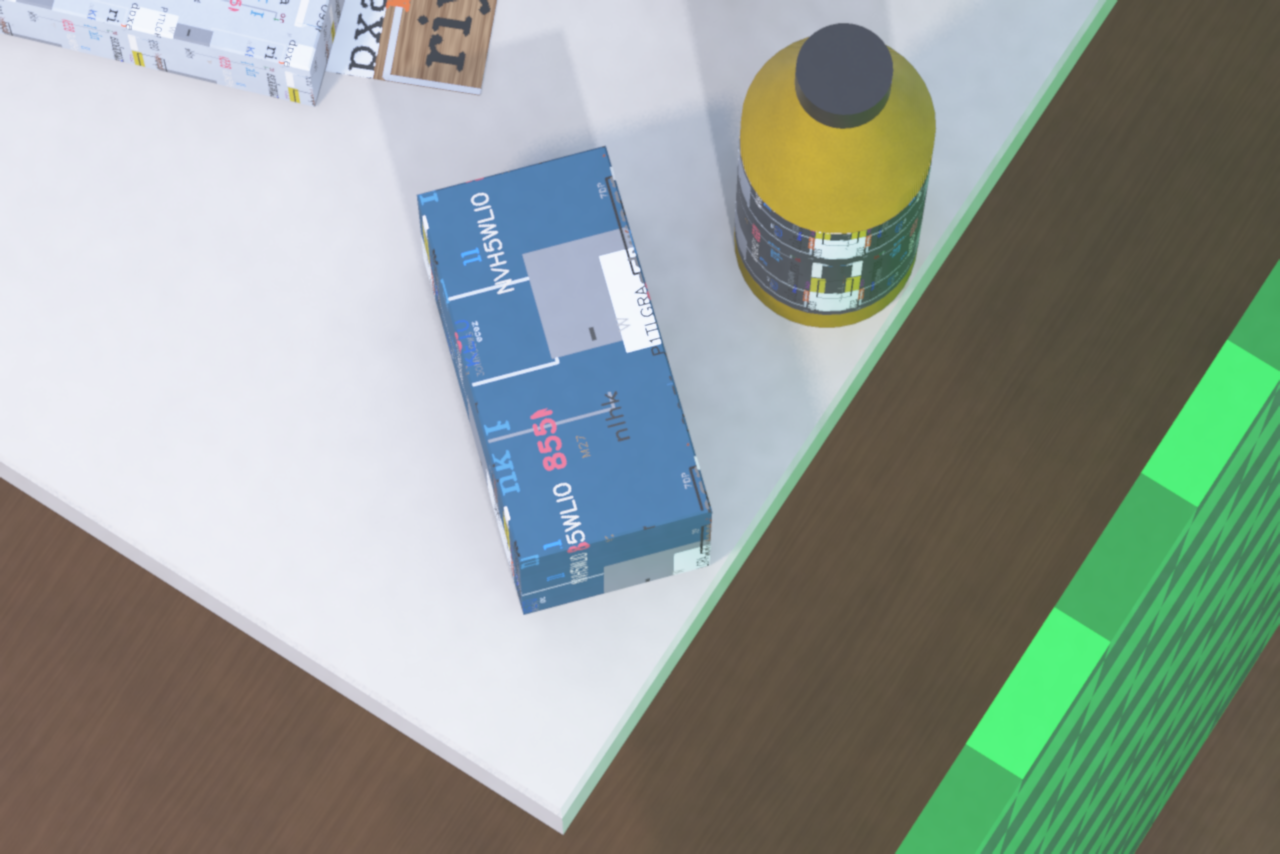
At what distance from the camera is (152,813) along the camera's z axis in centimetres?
274.6

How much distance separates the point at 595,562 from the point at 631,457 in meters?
0.04

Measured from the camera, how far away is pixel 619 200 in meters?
1.82

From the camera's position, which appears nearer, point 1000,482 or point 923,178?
point 923,178

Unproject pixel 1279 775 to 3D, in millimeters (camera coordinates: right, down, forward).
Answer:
(313, 171, 2753)

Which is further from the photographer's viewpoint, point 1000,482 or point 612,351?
point 1000,482

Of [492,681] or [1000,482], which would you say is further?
[1000,482]

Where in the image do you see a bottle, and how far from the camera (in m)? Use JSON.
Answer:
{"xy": [832, 177], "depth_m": 1.756}

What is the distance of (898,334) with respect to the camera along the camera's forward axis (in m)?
2.82

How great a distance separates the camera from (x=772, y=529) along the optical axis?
109.74 inches

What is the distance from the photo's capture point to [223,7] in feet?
6.14

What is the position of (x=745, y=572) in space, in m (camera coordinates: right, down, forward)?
(0.052, 0.072, 2.781)

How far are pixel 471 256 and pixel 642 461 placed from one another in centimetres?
8.8

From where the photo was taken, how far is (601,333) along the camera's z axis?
180.8cm

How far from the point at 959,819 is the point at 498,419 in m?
0.22

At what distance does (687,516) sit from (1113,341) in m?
1.05

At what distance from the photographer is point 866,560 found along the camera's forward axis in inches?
109.57

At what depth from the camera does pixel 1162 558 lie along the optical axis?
1708 mm
